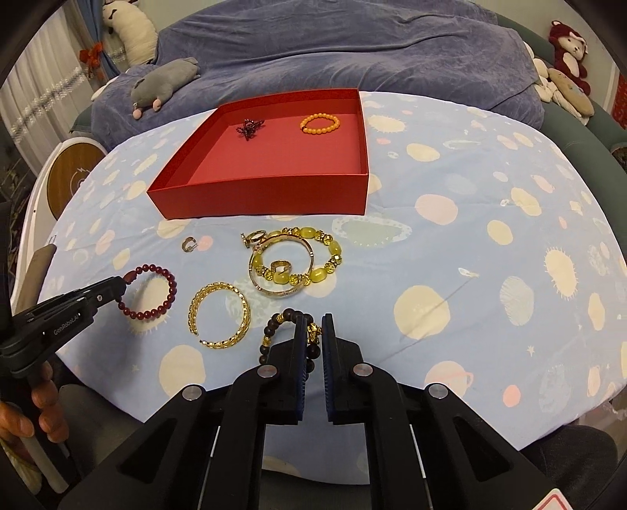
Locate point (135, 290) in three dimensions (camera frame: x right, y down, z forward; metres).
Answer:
(-0.202, 0.029, 0.217)

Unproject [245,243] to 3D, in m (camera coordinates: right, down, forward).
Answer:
(-0.066, -0.019, 0.225)

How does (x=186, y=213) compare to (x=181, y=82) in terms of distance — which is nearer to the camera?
(x=186, y=213)

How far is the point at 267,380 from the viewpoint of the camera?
0.243 ft

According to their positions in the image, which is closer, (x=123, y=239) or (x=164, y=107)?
(x=123, y=239)

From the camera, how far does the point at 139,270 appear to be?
21.3 centimetres

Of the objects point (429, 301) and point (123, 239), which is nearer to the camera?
point (429, 301)

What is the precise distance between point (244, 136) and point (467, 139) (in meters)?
0.365

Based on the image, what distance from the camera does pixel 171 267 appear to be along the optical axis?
226 millimetres

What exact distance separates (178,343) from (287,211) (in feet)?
0.535

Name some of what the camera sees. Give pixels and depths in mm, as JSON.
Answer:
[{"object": "table", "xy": [489, 255], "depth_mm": 191}]

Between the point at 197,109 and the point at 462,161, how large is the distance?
3.286 feet

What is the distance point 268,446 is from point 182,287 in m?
0.162

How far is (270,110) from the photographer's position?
1.165 feet

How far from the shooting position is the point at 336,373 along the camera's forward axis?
8.1 centimetres

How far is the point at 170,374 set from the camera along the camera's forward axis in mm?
166

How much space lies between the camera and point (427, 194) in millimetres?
238

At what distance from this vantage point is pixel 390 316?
17.7cm
